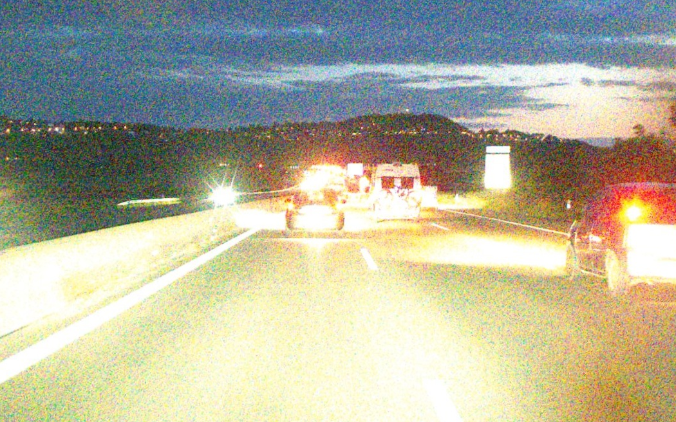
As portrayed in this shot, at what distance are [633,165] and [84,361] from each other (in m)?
52.1

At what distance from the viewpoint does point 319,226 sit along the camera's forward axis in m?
29.5

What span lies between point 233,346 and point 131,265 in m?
7.87

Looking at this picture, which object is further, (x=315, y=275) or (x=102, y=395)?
(x=315, y=275)

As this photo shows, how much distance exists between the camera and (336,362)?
924 cm

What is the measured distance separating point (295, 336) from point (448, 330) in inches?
68.7

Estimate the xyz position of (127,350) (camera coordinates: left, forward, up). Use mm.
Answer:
(1989, 9900, -1255)

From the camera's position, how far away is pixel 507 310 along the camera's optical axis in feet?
44.1

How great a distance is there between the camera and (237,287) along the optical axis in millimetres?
16128

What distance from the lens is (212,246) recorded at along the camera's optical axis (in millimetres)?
26765

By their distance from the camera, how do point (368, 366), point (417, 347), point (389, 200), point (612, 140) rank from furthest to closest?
point (612, 140) → point (389, 200) → point (417, 347) → point (368, 366)

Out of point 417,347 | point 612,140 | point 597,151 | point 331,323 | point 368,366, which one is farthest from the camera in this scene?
point 597,151

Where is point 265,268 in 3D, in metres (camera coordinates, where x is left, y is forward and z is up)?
(1.38, 19.85, -1.05)

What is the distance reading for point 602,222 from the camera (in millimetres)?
15858

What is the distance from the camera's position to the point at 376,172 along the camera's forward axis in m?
43.7

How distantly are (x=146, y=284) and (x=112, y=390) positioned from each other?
8.62 metres

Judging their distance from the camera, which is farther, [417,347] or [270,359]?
[417,347]

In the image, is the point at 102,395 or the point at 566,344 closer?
the point at 102,395

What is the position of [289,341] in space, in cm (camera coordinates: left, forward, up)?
(49, 1064, -127)

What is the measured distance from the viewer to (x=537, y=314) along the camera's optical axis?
42.6 ft

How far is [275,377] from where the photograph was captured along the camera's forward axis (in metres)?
8.62

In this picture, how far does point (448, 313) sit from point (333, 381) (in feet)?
15.9

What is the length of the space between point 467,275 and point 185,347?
937cm
